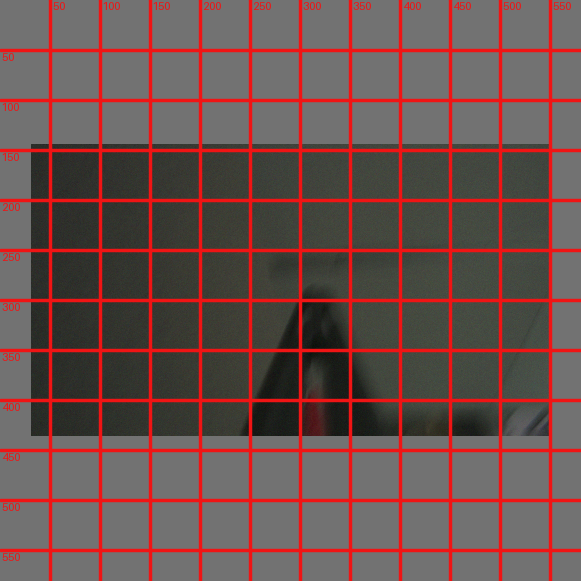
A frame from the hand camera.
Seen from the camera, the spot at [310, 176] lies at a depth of 64.5cm.
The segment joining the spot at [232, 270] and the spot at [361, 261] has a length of 58.0cm.
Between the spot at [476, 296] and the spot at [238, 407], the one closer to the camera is the spot at [238, 407].
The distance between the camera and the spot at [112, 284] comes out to 15.2cm.
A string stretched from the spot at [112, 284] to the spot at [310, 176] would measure 60.3cm.
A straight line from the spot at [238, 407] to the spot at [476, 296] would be 88.6cm long.
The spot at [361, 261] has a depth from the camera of 78.5cm.
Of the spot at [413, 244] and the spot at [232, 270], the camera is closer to the spot at [232, 270].
